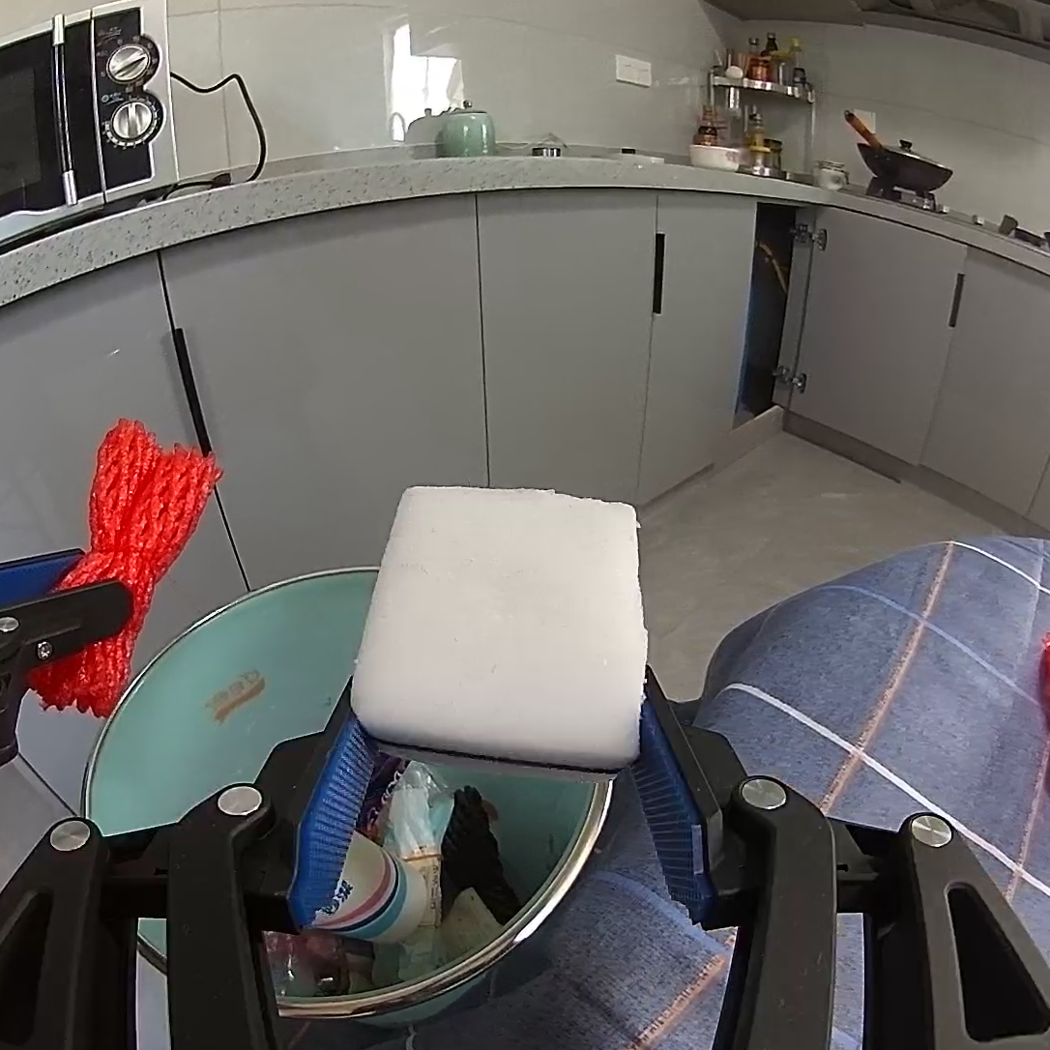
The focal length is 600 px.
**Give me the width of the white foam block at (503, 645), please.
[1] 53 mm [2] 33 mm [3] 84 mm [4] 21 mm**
[1] 53 mm

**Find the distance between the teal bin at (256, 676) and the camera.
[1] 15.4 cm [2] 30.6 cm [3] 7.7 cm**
[2] 30.6 cm

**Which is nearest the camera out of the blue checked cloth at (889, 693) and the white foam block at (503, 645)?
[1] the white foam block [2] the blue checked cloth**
[1] the white foam block

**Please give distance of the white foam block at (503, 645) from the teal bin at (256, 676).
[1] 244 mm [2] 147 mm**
[1] 244 mm

